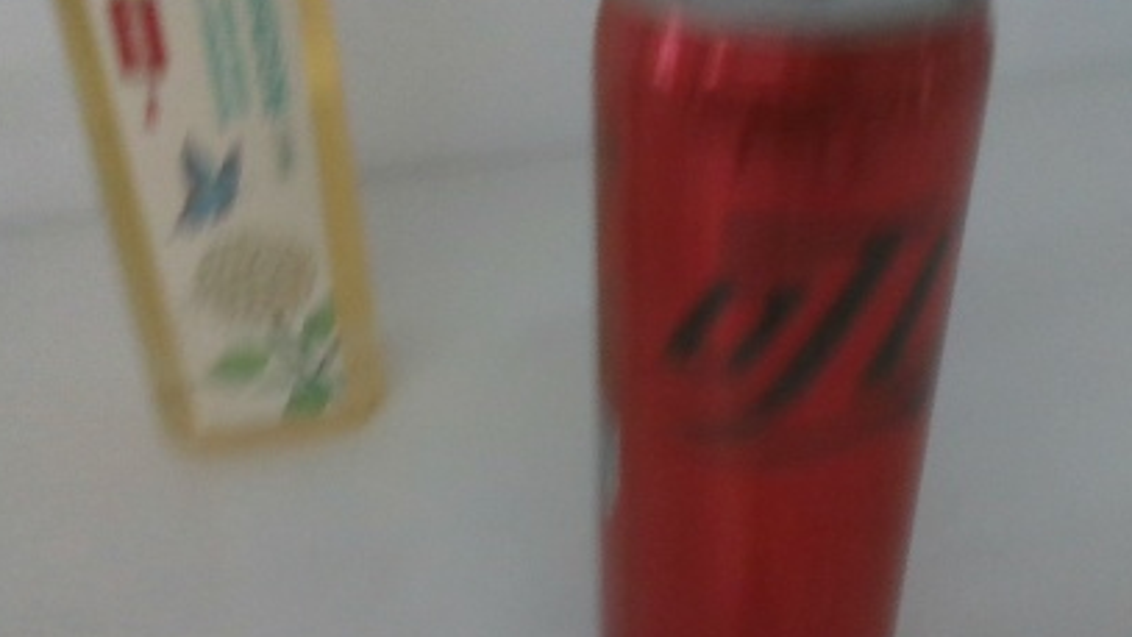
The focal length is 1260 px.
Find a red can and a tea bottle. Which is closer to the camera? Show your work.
Red can: pixel (791, 376), depth ≈ 17.9 cm
Tea bottle: pixel (240, 196), depth ≈ 29.9 cm
Comparison: 17.9 < 29.9
Closer to the camera: red can
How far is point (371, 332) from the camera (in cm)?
34.1
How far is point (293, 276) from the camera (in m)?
0.314
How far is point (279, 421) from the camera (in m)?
0.335
